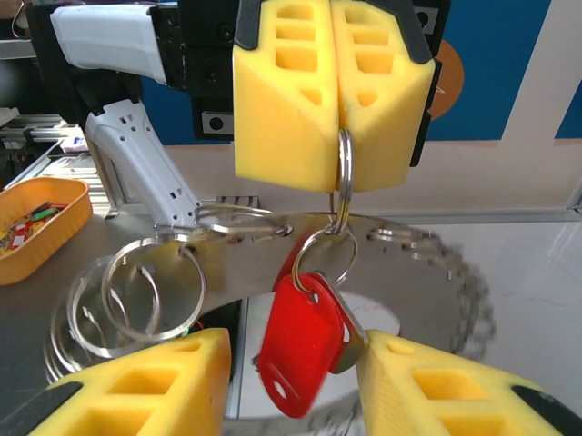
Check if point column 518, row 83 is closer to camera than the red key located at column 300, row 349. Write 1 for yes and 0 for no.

0

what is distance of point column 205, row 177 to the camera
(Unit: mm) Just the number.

747

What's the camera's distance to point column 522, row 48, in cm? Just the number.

60.4

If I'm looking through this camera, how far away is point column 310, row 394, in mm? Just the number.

88

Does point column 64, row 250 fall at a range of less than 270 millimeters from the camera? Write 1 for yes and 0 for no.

0

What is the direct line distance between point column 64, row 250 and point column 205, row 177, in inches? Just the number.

11.5

